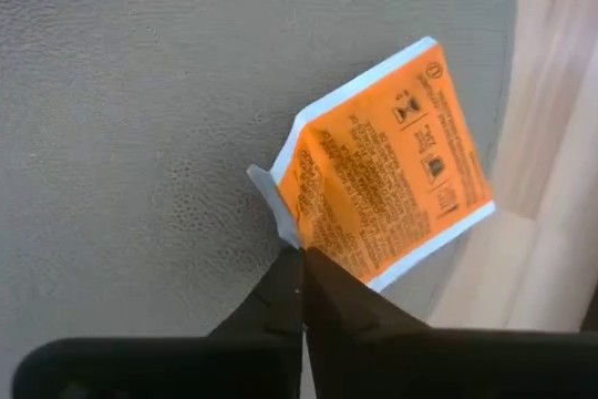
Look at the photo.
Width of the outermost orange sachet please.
approx. 6.5cm
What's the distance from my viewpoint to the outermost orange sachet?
approx. 10.6cm
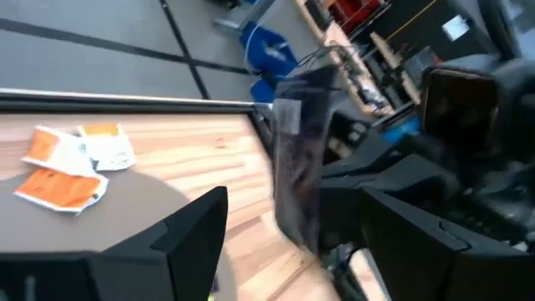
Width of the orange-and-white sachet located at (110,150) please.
approx. 6.5cm
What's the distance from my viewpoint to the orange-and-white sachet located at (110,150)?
approx. 40.6cm
